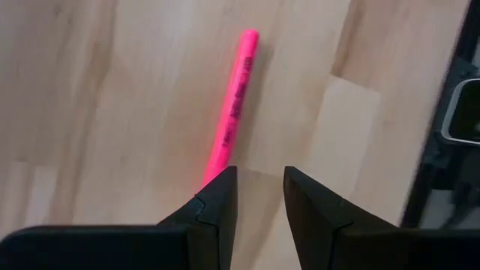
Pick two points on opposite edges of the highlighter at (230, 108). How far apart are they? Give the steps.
Physical span: about 1.1 cm
Opposite edges: (222, 106), (240, 111)
Apparent span = sqrt((240 - 222)^2 + (111 - 106)^2) = 19 px
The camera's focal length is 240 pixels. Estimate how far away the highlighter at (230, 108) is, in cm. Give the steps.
Distance = focal length * physical span / apparent span = 240 * 1.1 / 19 = 13.9 cm
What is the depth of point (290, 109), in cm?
15.2
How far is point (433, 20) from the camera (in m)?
0.176
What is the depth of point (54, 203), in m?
0.122
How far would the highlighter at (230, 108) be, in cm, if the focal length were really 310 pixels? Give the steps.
Distance = focal length * physical span / apparent span = 310 * 1.1 / 19 = 17.9 cm
